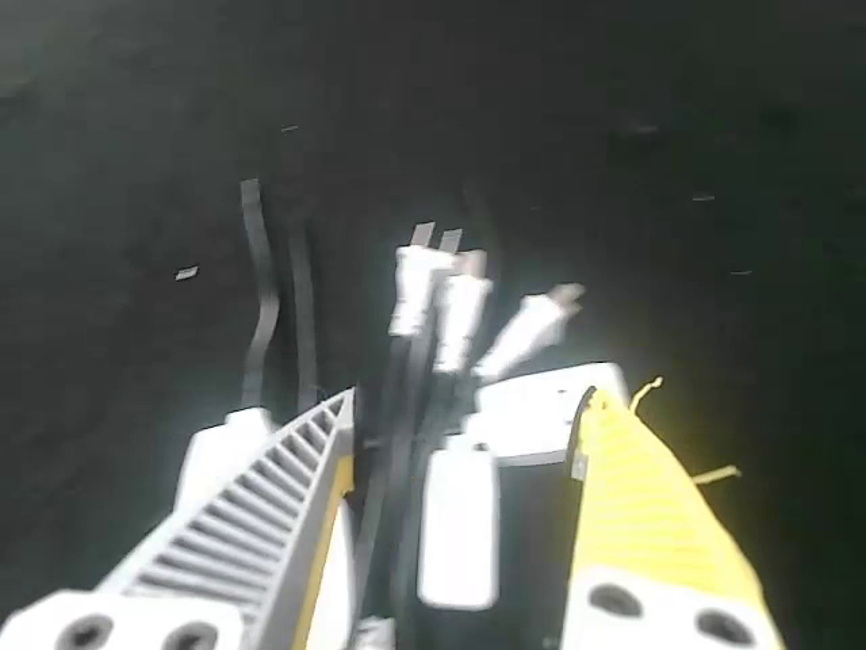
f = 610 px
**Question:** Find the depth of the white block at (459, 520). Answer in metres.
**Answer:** 0.202 m

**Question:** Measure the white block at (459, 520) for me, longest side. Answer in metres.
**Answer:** 0.056 m

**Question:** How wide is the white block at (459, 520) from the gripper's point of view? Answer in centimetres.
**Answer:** 2.6 cm

